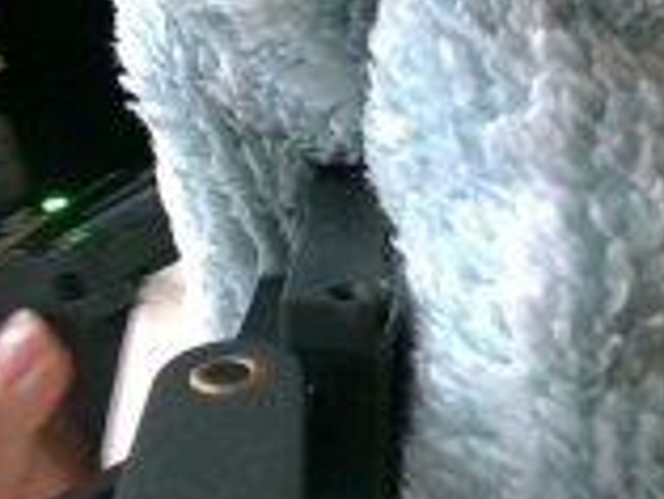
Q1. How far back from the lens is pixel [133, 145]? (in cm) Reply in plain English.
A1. Seen from the camera, pixel [133, 145] lies at a depth of 137.9 cm.

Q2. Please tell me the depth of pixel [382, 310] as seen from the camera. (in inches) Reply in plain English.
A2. Pixel [382, 310] lies at roughly 3.0 in from the camera.

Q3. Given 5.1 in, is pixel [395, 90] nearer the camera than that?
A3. yes

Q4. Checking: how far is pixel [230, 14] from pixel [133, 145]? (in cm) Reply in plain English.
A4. As the crow flies, pixel [230, 14] to pixel [133, 145] is 133.4 cm.

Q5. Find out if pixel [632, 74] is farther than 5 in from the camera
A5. no

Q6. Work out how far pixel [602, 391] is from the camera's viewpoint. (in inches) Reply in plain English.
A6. The z-distance from the camera to pixel [602, 391] is 2.6 in.

